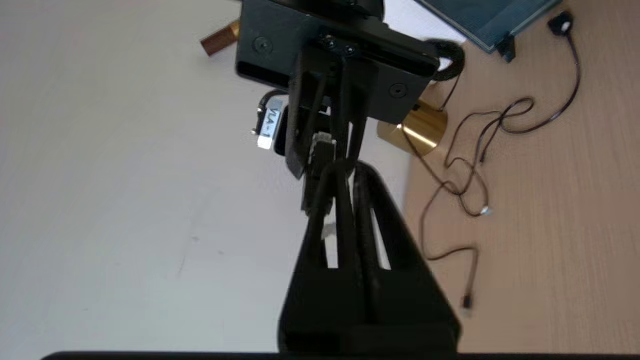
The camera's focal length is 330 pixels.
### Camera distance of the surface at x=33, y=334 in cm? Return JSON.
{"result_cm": 41.6}

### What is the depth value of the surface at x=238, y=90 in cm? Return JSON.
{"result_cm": 67.0}

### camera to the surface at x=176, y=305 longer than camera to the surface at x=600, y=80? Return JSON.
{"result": true}

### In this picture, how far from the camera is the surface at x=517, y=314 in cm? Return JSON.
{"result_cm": 38.6}

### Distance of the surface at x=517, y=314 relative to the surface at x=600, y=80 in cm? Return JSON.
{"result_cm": 31.5}

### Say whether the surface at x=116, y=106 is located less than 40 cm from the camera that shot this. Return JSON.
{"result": false}

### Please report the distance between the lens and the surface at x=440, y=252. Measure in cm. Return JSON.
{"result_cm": 54.6}

